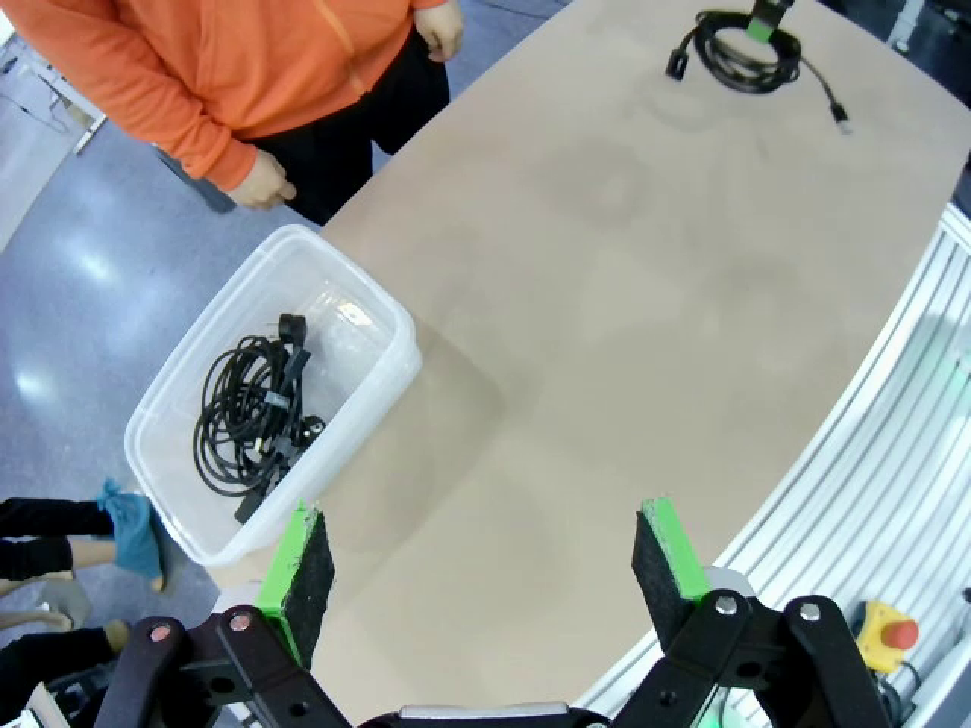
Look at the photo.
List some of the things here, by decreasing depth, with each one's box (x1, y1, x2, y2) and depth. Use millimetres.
1. blue cloth: [97, 479, 162, 581], 1522 mm
2. clear plastic bin: [124, 226, 422, 566], 618 mm
3. yellow emergency stop button: [856, 601, 919, 675], 479 mm

